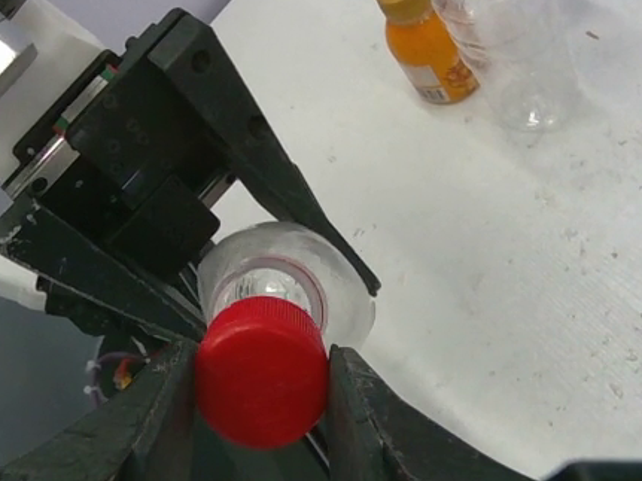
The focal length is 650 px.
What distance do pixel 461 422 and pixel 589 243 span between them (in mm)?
154

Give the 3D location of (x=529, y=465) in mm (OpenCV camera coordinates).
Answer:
(137, 148, 428)

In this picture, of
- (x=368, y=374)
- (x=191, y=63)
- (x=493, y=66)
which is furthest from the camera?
(x=493, y=66)

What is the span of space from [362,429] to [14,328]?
75.5 centimetres

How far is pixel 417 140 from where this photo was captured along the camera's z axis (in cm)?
57.0

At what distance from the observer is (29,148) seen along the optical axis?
0.716 feet

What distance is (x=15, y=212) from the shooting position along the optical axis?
8.18 inches

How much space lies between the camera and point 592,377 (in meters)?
0.430

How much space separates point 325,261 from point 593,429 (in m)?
0.285

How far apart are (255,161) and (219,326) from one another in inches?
4.51

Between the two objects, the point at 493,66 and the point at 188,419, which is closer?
the point at 188,419

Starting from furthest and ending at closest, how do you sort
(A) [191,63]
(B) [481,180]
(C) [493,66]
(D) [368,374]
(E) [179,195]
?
(B) [481,180] > (C) [493,66] > (E) [179,195] > (A) [191,63] > (D) [368,374]

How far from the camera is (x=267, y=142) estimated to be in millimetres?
242

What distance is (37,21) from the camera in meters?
0.198

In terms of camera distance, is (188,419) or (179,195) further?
(179,195)

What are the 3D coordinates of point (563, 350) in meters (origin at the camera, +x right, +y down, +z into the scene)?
(0.163, 0.075, 0.446)

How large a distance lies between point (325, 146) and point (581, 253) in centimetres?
25.3

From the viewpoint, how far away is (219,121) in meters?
0.230

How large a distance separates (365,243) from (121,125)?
13.75 inches

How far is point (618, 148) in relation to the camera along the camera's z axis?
48.3 cm

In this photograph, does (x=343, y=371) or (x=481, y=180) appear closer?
(x=343, y=371)

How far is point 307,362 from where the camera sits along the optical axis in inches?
5.26

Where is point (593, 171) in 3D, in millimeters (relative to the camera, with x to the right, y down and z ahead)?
(196, -49, 485)
